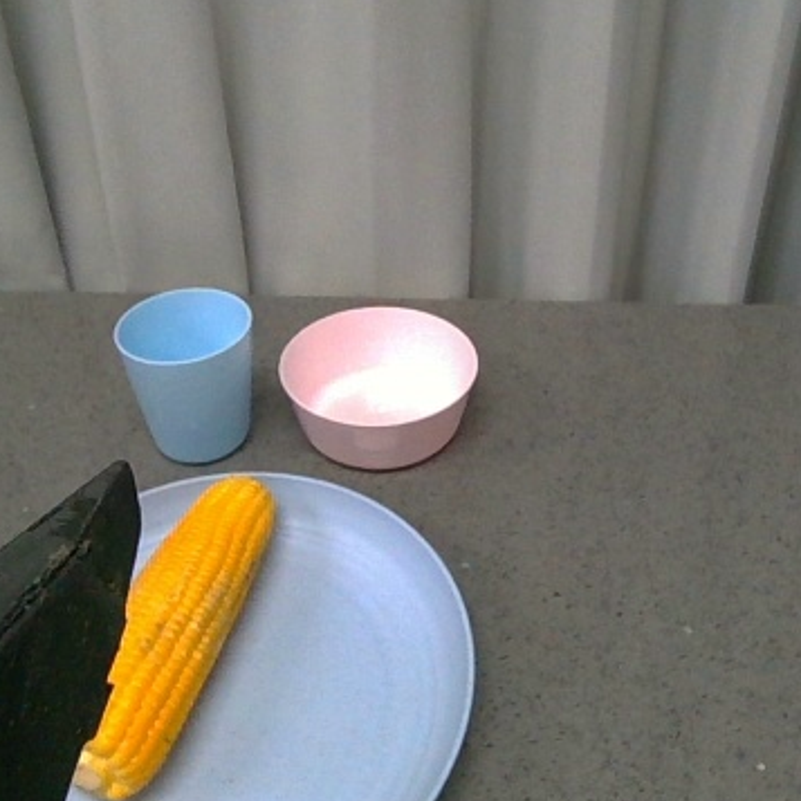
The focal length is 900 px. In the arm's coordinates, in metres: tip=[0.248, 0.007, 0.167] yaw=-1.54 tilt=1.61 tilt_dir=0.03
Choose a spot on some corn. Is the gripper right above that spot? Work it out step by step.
Corn: at (180, 631)
Where the gripper would land: below the picture
Gap right in the picture ≈ -0.114 m
Gap up in the picture ≈ 0.184 m
Picture right, in the arm's axes = (cos(yaw), sin(yaw)) = (cos(-1.54), sin(-1.54)) = (0.031, -1.000)
Picture up, in the arm's axes = (-sin(yaw), cos(yaw)) = (1.000, 0.031)
Move = gap right × picture right + gap up × picture up = -0.114 × (0.031, -1.000) + 0.184 × (1.000, 0.031) = (0.180, 0.120) m
Target = tip + move = (0.248, 0.007) + (0.180, 0.120) = (0.428, 0.127) m
Length of the move = √(0.180² + 0.120²) = 0.216 m
Lined up (within 0.02 m)? 0.216 ≥ 0.02, so no
